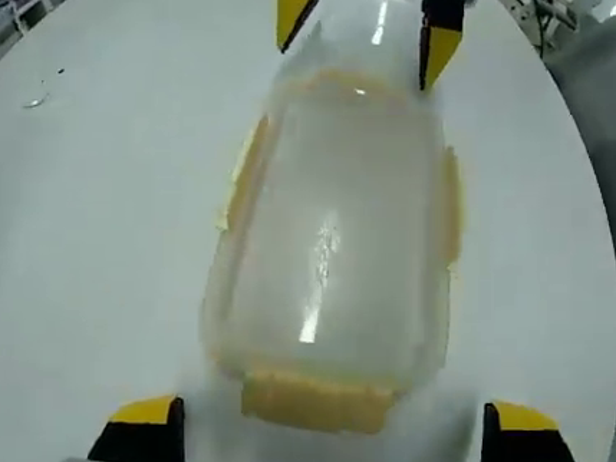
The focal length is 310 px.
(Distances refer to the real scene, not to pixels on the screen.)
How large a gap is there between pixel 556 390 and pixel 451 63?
27.7 centimetres

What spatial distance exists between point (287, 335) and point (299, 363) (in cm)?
1.4

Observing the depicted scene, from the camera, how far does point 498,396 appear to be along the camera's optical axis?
11.6 cm

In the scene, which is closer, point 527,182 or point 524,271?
point 524,271

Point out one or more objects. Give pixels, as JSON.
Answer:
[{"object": "clear plastic food container", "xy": [333, 253]}, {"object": "white table", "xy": [53, 238]}]

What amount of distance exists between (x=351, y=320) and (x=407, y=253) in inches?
1.79

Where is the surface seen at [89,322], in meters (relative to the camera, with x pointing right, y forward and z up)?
(-0.125, 0.133, -0.046)

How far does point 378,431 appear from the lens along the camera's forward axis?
0.112m

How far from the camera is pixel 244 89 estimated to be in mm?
204

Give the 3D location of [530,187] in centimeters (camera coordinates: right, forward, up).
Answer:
(15.5, 17.2, 3.6)

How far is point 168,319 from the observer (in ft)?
0.444

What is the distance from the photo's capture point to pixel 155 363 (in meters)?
0.126

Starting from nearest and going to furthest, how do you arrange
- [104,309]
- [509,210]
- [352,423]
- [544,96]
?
[352,423]
[104,309]
[509,210]
[544,96]

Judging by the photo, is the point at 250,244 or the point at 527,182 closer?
the point at 250,244

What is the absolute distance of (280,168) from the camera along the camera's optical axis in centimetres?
17.1

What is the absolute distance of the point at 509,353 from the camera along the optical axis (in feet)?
0.411

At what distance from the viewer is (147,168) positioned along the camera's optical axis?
0.175 metres

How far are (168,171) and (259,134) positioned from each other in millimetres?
61
